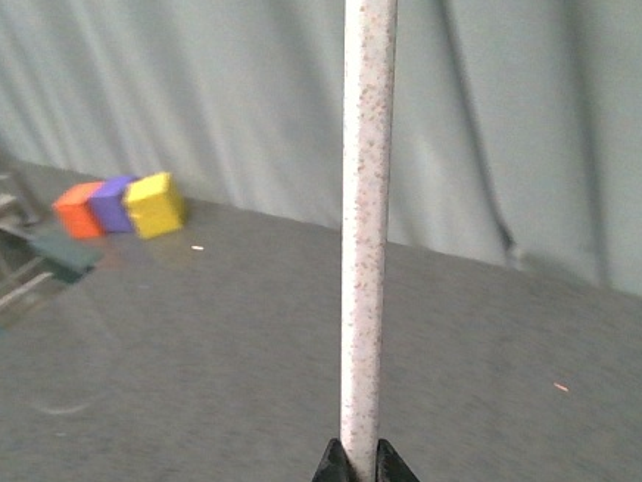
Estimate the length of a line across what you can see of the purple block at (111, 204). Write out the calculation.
Physical span ≈ 7.3 cm
Edge pixels: (110, 232), (113, 179)
Span in pixels = sqrt((113 - 110)^2 + (232 - 179)^2) = 53 px
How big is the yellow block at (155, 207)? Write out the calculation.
Physical span ≈ 7.6 cm
Edge pixels: (145, 179), (164, 233)
Span in pixels = sqrt((164 - 145)^2 + (233 - 179)^2) = 57 px
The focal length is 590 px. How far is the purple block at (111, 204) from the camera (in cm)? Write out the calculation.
Depth = focal length * physical span / span in pixels = 590 * 7.3 / 53 = 81.3 cm
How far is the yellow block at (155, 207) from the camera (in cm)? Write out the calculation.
Depth = focal length * physical span / span in pixels = 590 * 7.6 / 57 = 78.7 cm
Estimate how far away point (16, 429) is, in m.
0.574
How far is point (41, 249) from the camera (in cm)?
86.8
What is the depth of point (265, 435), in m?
0.477
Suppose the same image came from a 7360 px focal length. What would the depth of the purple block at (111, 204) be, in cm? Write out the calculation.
Depth = focal length * physical span / span in pixels = 7360 * 7.3 / 53 = 1013.7 cm
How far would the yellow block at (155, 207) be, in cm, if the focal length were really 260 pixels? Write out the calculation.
Depth = focal length * physical span / span in pixels = 260 * 7.6 / 57 = 34.7 cm
